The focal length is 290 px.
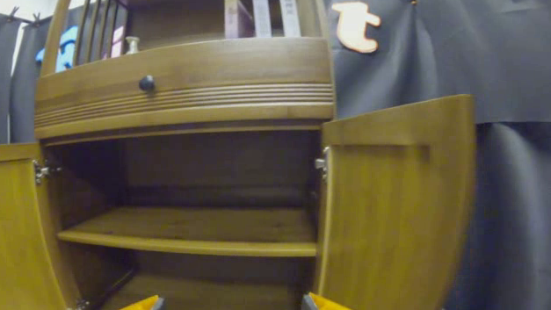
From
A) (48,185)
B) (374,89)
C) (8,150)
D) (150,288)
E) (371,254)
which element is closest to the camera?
(371,254)

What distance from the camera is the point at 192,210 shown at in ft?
2.197

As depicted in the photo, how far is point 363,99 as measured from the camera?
0.972 m

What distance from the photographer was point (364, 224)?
0.279 m

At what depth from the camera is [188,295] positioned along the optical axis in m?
0.686

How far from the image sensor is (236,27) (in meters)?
0.634

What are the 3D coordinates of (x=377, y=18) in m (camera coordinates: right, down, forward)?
(0.441, -0.655, 0.987)

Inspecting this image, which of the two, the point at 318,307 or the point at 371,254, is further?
the point at 371,254

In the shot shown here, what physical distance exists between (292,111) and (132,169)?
23.44 inches

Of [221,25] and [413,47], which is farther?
[413,47]

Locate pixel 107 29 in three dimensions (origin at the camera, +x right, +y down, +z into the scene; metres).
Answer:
(-0.497, -0.478, 0.688)

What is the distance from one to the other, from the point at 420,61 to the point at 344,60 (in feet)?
1.179

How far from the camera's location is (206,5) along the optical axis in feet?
2.649

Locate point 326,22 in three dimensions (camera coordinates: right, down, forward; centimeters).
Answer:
(9.4, -25.8, 42.6)

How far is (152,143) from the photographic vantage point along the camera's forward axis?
0.776m

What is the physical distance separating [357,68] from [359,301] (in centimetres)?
92.7

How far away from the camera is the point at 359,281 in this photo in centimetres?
27.1

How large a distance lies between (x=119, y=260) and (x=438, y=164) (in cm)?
86.7

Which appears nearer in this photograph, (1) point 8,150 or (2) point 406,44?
(1) point 8,150

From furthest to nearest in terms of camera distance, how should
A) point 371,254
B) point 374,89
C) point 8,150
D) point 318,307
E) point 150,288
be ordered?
point 374,89
point 150,288
point 8,150
point 371,254
point 318,307

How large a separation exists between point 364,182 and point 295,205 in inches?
20.22

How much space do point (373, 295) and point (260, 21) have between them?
673mm

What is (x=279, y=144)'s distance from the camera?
78.9 cm
